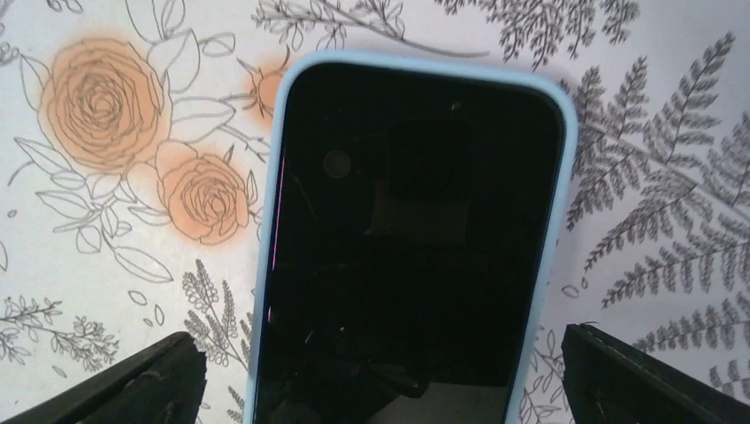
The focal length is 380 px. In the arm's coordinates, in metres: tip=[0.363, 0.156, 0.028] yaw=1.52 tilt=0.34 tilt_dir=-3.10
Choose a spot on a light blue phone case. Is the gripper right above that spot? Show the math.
Light blue phone case: at (488, 74)
Where the gripper would land: (386, 326)
Error right in the picture ≈ 0.027 m
Error up in the picture ≈ 0.070 m
Picture right, in the arm's axes = (cos(yaw), sin(yaw)) = (cos(1.52), sin(1.52)) = (0.051, 0.999)
Picture up, in the arm's axes = (-sin(yaw), cos(yaw)) = (-0.999, 0.051)
Move = error right × picture right + error up × picture up = 0.027 × (0.051, 0.999) + 0.070 × (-0.999, 0.051) = (-0.069, 0.031) m
Goal = tip + move = (0.363, 0.156) + (-0.069, 0.031) = (0.294, 0.187) m
Length of the move = √((-0.069)² + 0.031²) = 0.076 m
Lined up (within 0.02 m)? 0.076 ≥ 0.02, so no
